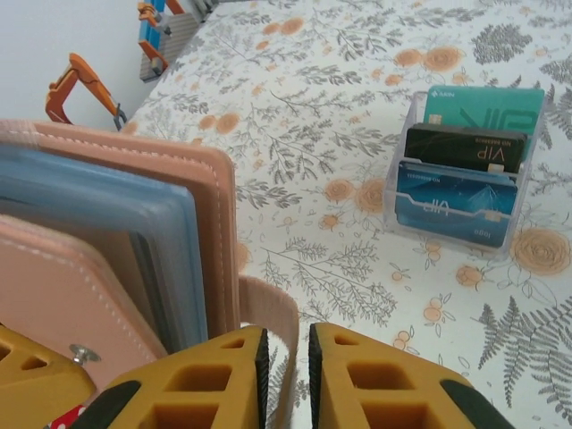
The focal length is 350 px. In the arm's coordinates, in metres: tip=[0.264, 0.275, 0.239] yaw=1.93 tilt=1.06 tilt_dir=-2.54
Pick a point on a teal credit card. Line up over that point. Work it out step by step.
Teal credit card: at (509, 109)
Going straight down, the gripper lands at: (405, 397)
Error right in the picture: about 0.125 m
Error up in the picture: about 0.198 m
Picture right, in the arm's axes = (cos(yaw), sin(yaw)) = (cos(1.93), sin(1.93)) = (-0.352, 0.936)
Picture up, in the arm's axes = (-sin(yaw), cos(yaw)) = (-0.936, -0.352)
Move = error right * picture right + error up * picture up = 0.125 * (-0.352, 0.936) + 0.198 * (-0.936, -0.352) = (-0.229, 0.047) m
Target = tip + move = (0.264, 0.275) + (-0.229, 0.047) = (0.035, 0.322) m
Distance to move = sqrt((-0.229)^2 + 0.047^2) = 0.234 m
Already lined up (within 0.02 m)? 0.234 >= 0.02, so no
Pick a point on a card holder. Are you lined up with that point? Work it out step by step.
Card holder: at (467, 209)
Going straight down, the gripper lands at: (405, 397)
Error right in the picture: about 0.077 m
Error up in the picture: about 0.132 m
Picture right, in the arm's axes = (cos(yaw), sin(yaw)) = (cos(1.93), sin(1.93)) = (-0.352, 0.936)
Picture up, in the arm's axes = (-sin(yaw), cos(yaw)) = (-0.936, -0.352)
Move = error right * picture right + error up * picture up = 0.077 * (-0.352, 0.936) + 0.132 * (-0.936, -0.352) = (-0.151, 0.026) m
Target = tip + move = (0.264, 0.275) + (-0.151, 0.026) = (0.113, 0.301) m
Distance to move = sqrt((-0.151)^2 + 0.026^2) = 0.153 m
Lined up (within 0.02 m)? 0.153 >= 0.02, so no
